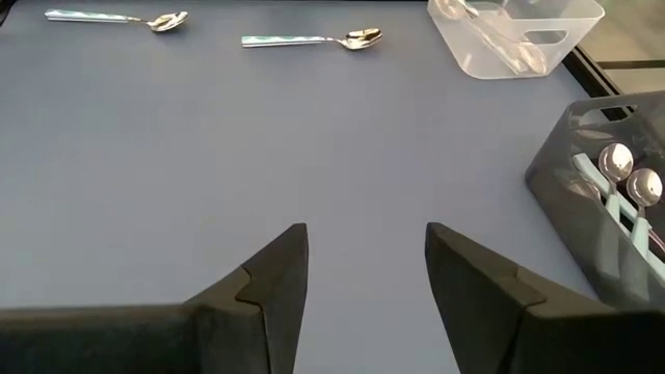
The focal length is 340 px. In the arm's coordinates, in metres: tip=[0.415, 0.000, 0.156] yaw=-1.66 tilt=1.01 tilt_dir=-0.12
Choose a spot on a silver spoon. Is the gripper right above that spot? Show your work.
Silver spoon: pixel (615, 160)
Spot straight below the gripper: (334, 354)
Gap right in the picture ≈ 0.274 m
Gap up in the picture ≈ 0.169 m
Picture right, in the arm's axes = (cos(yaw), sin(yaw)) = (cos(-1.66), sin(-1.66)) = (-0.089, -0.996)
Picture up, in the arm's axes = (-sin(yaw), cos(yaw)) = (0.996, -0.089)
Move = gap right × picture right + gap up × picture up = 0.274 × (-0.089, -0.996) + 0.169 × (0.996, -0.089) = (0.144, -0.288) m
Goal = tip + move = (0.415, 0.000) + (0.144, -0.288) = (0.559, -0.288) m
Distance to move = √(0.144² + (-0.288)²) = 0.322 m
Lined up (within 0.02 m)? 0.322 ≥ 0.02, so no
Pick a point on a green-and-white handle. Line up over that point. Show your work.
Green-and-white handle: pixel (253, 42)
Spot straight below the gripper: (334, 354)
Gap right in the picture ≈ -0.103 m
Gap up in the picture ≈ 0.358 m
Picture right, in the arm's axes = (cos(yaw), sin(yaw)) = (cos(-1.66), sin(-1.66)) = (-0.089, -0.996)
Picture up, in the arm's axes = (-sin(yaw), cos(yaw)) = (0.996, -0.089)
Move = gap right × picture right + gap up × picture up = -0.103 × (-0.089, -0.996) + 0.358 × (0.996, -0.089) = (0.366, 0.071) m
Goal = tip + move = (0.415, 0.000) + (0.366, 0.071) = (0.781, 0.071) m
Distance to move = √(0.366² + 0.071²) = 0.373 m
Lined up to begin with (within 0.02 m)? 0.373 ≥ 0.02, so no
